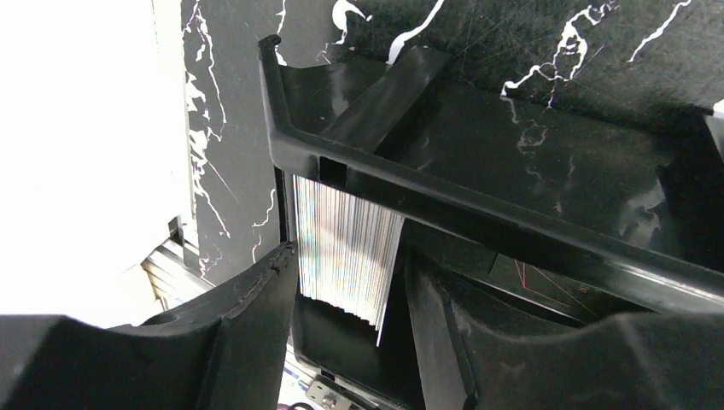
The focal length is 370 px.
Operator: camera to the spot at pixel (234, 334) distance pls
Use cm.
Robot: Approximately 7.5 centimeters.
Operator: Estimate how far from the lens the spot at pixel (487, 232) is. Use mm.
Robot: 80 millimeters, roughly.
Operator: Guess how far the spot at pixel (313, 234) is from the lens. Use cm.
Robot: Depth: 13.4 centimeters.
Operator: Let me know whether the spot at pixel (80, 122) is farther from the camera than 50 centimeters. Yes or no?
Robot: no
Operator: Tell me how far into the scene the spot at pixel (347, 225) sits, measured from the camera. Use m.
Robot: The camera is 0.124 meters from the spot at pixel (347, 225).
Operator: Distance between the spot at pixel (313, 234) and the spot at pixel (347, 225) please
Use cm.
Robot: Around 1.6 centimeters, point to point.
